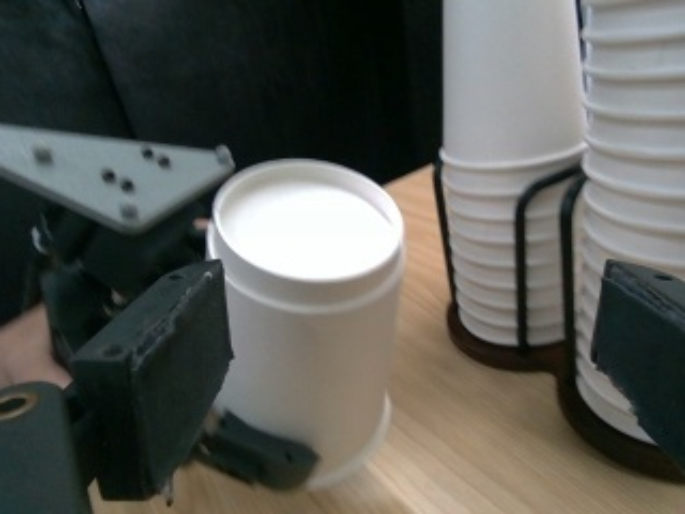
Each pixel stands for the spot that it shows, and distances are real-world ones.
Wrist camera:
As the crow flies, the spot at x=392, y=48 to the spot at x=189, y=309 is 1449 millimetres.
The straight-line distance between the cup seen at x=307, y=311 and the spot at x=320, y=159 is 1269 millimetres.
Between the spot at x=242, y=335 and the spot at x=583, y=429, the distance is 193 millimetres.
Measured from the camera, the farther of the spot at x=583, y=429 and the cup seen at x=307, y=311 is the spot at x=583, y=429.
Relative to the camera, the spot at x=564, y=176 sits at a depth of 233 millimetres.
From the camera's viewpoint, the closer of the spot at x=242, y=335 and the spot at x=320, y=159 is the spot at x=242, y=335.
